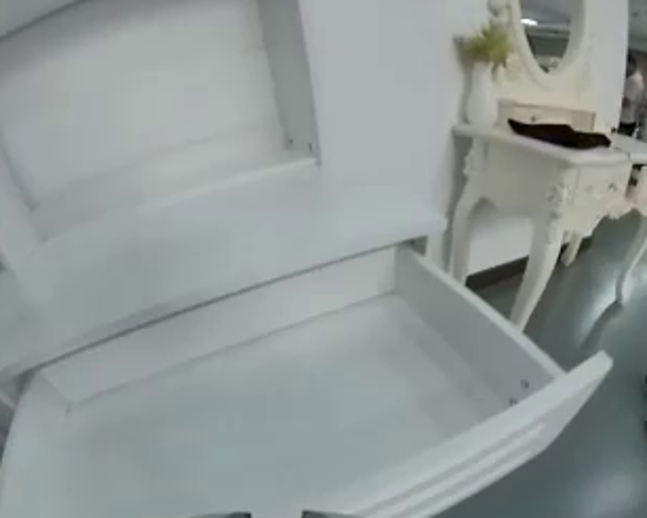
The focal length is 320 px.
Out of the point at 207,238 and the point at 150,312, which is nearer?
the point at 150,312

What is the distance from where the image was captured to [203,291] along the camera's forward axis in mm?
329

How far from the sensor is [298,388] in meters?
0.356

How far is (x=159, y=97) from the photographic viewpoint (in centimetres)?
71.9

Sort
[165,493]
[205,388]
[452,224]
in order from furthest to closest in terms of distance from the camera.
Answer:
[452,224], [205,388], [165,493]

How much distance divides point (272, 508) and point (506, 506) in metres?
1.002

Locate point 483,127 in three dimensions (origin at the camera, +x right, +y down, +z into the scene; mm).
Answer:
(521, -449, 1038)

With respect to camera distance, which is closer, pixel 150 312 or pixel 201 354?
pixel 150 312

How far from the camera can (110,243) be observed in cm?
51.0

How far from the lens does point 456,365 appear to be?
0.369 meters

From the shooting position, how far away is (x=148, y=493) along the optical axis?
0.777ft

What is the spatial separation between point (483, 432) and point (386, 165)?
978 millimetres

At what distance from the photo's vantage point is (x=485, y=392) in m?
0.329

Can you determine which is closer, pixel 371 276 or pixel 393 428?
pixel 393 428

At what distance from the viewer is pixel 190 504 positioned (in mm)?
230

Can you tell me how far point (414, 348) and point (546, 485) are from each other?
99.8cm

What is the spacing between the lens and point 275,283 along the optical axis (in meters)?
0.420

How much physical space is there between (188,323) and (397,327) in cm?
28.5

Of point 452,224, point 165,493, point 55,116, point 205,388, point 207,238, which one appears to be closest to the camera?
point 165,493

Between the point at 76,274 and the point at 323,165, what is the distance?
524 mm

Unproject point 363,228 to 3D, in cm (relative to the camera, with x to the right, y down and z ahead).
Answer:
(4.9, -3.8, 40.9)

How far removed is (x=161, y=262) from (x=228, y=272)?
0.123 m

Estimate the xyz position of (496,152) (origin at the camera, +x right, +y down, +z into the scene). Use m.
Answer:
(0.546, -0.358, 1.008)
